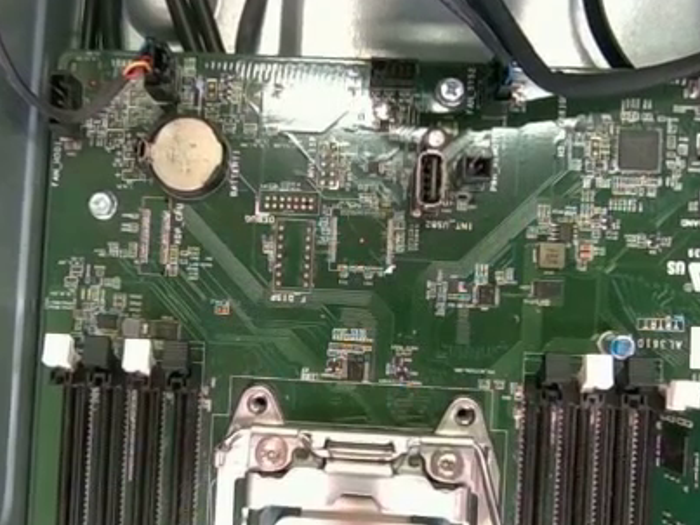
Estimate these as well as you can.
- I want to know how far the cpu cover located at column 360, row 465 is from the camera. Report lengths in mm. Answer in JSON.
- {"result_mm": 178}
- The cpu cover located at column 360, row 465 to point column 494, row 331, how far, in mm? Answer in JSON.
- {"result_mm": 51}
- How far away from the viewer does point column 306, row 155 sit, in mm? Answer in JSON.
- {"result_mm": 192}
